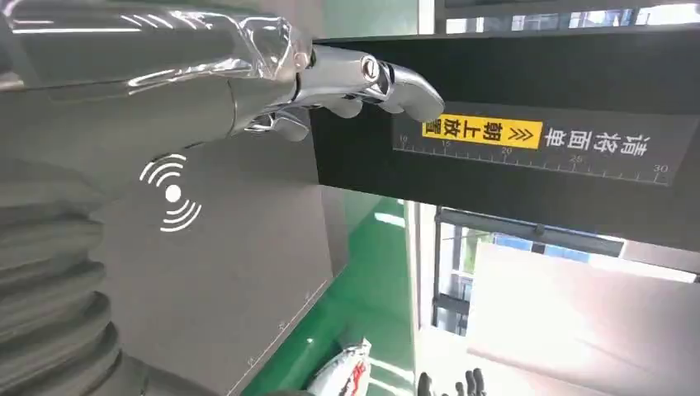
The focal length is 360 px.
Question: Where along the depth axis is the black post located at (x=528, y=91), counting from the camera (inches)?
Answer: Close to 9.8 inches.

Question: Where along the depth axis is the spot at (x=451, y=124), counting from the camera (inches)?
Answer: Close to 11.2 inches.

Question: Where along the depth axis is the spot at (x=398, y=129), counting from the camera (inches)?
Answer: Close to 12.2 inches.

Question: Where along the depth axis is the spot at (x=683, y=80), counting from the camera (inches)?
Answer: Close to 8.1 inches.

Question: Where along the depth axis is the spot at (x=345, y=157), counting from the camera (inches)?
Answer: Close to 13.7 inches.

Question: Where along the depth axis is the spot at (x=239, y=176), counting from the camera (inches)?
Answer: Close to 11.4 inches.

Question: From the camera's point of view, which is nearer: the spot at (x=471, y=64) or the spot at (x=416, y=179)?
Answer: Closer: the spot at (x=471, y=64)

